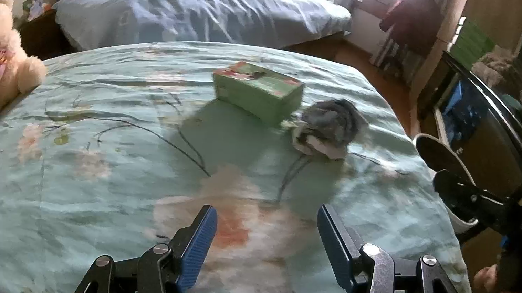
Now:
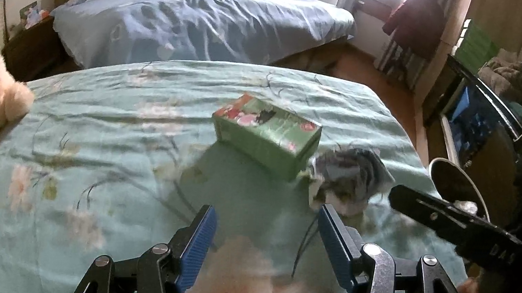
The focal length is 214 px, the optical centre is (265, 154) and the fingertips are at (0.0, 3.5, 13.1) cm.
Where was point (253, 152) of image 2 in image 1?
[246, 104]
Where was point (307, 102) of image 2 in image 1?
[296, 75]
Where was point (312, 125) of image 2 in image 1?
[295, 80]
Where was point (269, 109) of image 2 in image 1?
[261, 70]
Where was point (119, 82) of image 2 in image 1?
[129, 57]
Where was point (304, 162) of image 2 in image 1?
[289, 112]
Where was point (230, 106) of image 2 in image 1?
[228, 69]
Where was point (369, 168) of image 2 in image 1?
[346, 116]
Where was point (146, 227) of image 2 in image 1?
[150, 159]
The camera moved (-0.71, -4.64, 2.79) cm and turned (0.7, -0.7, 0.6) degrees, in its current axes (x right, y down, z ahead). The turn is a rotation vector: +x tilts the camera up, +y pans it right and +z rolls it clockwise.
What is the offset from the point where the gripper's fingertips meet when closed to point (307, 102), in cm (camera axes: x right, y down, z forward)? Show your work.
Match in image 1: (296, 75)
Lens distortion: too large to triangulate
Estimated depth ≈ 27.5 cm
Right of the camera ≈ 5.6 cm
Down from the camera ≈ -7.0 cm
From the fingertips = (right, down, depth) - fingertips = (5.6, -7.0, 27.5) - (0.0, 3.5, 13.1) = (5.6, -10.5, 14.4) cm
Is that point where the fingertips would close? no
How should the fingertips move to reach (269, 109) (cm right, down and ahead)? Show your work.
Match in image 1: (261, 70)
Lens distortion: too large to triangulate
Estimated depth ≈ 18.9 cm
Right of the camera = (x - centre x) · depth / focal length = (269 - 265) · 18.9 / 214 = 0.4 cm
Down from the camera = (y - centre y) · depth / focal length = (109 - 154) · 18.9 / 214 = -4.0 cm
From the fingertips = (right, down, depth) - fingertips = (0.4, -4.0, 18.9) - (0.0, 3.5, 13.1) = (0.4, -7.5, 5.8) cm
Is that point where the fingertips would close? no
